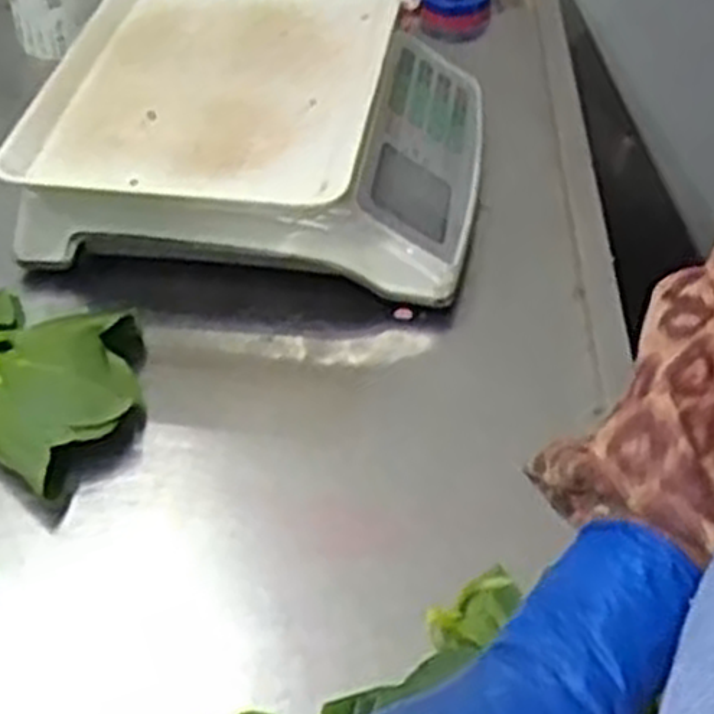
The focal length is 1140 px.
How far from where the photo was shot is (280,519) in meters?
0.595

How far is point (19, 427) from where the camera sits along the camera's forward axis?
0.593 metres

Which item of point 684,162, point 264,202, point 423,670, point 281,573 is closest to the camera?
point 423,670

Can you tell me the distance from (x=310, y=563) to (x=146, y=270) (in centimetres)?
24.1

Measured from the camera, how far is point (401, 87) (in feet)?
2.443

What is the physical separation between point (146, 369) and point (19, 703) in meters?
0.210

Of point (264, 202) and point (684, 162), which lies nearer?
point (264, 202)

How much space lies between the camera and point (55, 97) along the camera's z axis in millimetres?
692

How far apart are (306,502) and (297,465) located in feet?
0.099

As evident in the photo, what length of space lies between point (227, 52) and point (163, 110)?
7.4 centimetres

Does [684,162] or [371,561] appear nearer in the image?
[371,561]

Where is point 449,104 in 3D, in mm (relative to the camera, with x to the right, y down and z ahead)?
(63, -172, 774)

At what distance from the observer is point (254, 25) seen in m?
0.767

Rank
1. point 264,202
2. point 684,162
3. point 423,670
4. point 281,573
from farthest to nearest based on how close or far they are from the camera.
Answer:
point 684,162 → point 264,202 → point 281,573 → point 423,670

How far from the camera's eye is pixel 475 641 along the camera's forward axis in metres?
0.523

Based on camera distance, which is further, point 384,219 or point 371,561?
point 384,219

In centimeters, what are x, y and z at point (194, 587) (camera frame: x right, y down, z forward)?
(-8.0, 11.2, 56.2)

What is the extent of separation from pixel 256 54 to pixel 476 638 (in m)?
0.409

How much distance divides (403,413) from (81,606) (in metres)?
0.212

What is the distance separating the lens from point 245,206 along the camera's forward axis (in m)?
0.645

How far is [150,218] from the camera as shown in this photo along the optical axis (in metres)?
0.666

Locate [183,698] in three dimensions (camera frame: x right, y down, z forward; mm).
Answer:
(-77, 152, 516)

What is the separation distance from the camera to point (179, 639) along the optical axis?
1.774ft
